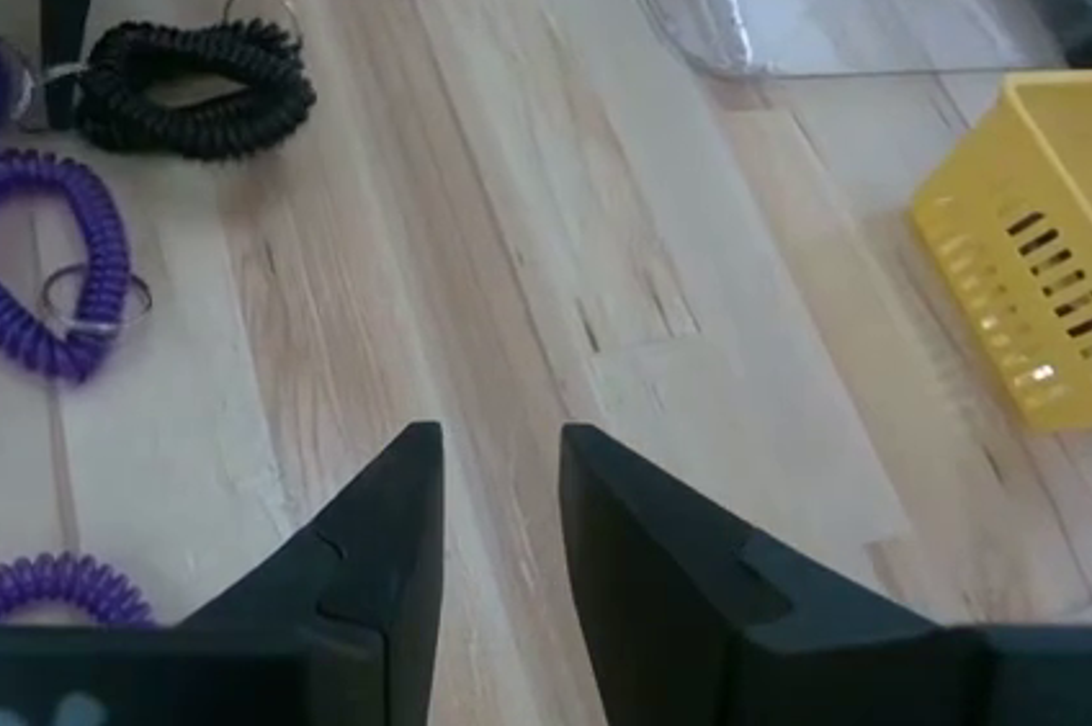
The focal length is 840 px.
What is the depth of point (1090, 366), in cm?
24.5
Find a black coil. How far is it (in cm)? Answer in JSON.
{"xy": [222, 127], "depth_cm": 21.3}
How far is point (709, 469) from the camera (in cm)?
22.7
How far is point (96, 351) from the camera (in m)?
0.183
